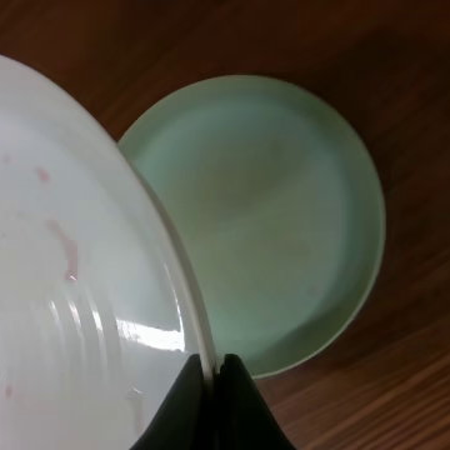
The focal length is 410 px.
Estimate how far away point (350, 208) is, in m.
0.234
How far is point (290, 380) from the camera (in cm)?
24.3
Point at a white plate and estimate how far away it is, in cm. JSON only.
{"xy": [13, 326], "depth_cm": 12.6}
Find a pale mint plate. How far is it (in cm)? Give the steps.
Location: (249, 156)
Opposite edges: (210, 81), (333, 338)
Size in pixels = √((333 - 210)² + (338 - 81)²) = 285 px
True size ≈ 17.2 cm
Distance from the camera = focal length × true size / size in pixels = 410 × 17.2 / 285 = 24.7 cm
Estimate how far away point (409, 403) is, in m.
0.220
